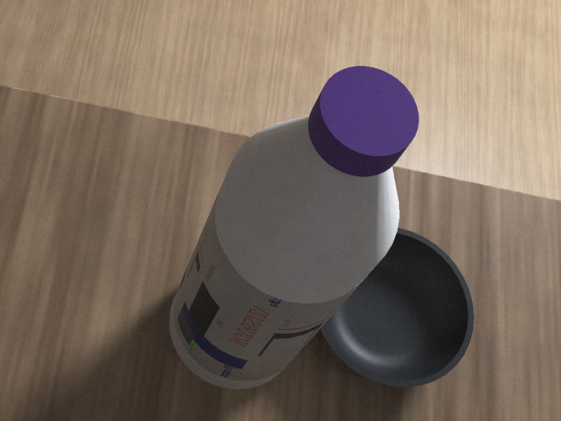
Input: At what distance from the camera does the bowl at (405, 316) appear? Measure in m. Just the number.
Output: 0.471
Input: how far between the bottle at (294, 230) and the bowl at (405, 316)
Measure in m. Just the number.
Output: 0.181
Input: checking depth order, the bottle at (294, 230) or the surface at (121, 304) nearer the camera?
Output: bottle at (294, 230)
